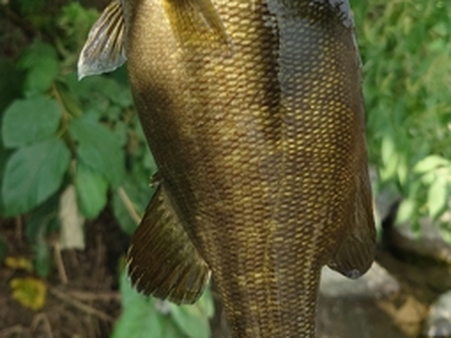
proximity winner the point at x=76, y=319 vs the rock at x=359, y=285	the point at x=76, y=319
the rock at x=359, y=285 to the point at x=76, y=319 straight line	48.7 cm
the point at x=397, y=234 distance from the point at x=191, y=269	102.6 cm
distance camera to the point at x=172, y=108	46.9 cm
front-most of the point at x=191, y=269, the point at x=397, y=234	the point at x=191, y=269
